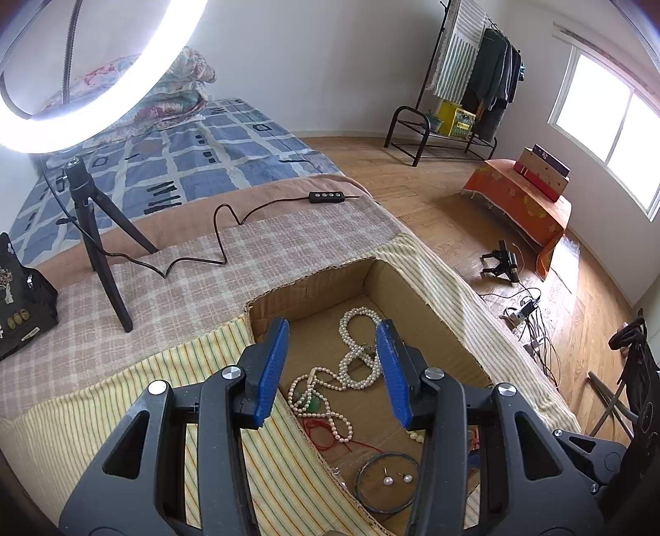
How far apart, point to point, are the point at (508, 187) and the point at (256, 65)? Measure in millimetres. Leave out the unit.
1615
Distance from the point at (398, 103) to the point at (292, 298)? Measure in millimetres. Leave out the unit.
2125
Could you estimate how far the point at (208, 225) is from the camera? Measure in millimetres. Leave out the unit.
365
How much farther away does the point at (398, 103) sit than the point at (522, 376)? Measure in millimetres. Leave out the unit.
1509
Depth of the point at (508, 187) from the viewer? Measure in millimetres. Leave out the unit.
1186
